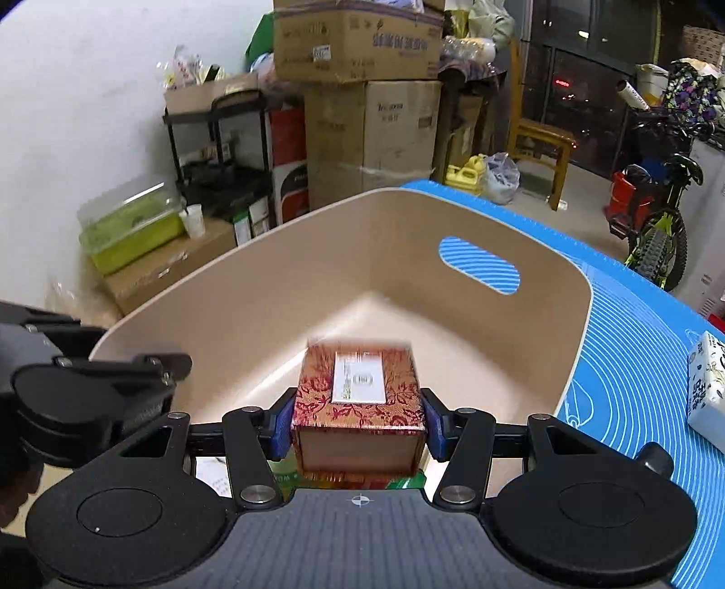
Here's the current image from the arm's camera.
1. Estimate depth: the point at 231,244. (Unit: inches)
About 37.1 in.
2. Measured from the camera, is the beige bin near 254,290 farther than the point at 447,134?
No.
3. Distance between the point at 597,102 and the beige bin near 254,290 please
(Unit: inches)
About 124.1 in.
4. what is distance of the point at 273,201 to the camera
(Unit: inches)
About 41.9 in.
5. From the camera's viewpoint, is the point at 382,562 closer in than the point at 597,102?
Yes.
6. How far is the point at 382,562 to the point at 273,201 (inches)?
About 45.2 in.
